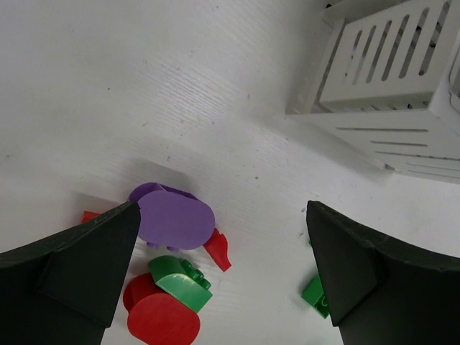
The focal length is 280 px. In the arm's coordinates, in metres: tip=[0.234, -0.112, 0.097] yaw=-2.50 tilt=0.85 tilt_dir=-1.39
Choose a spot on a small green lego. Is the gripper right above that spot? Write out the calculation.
Small green lego: at (173, 273)
Where the gripper would land: (174, 182)
Error right in the image ≈ -0.011 m
Error up in the image ≈ -0.064 m
Image right, in the arm's axes = (cos(yaw), sin(yaw)) = (cos(-2.50), sin(-2.50)) = (-0.801, -0.598)
Image up, in the arm's axes = (-sin(yaw), cos(yaw)) = (0.598, -0.801)
Move = error right × image right + error up × image up = -0.011 × (-0.801, -0.598) + (-0.064) × (0.598, -0.801) = (-0.029, 0.058) m
New position = tip + move = (0.234, -0.112) + (-0.029, 0.058) = (0.205, -0.054) m
Length of the move = √((-0.029)² + 0.058²) = 0.065 m
Lined up (within 0.02 m)? 0.065 ≥ 0.02, so no
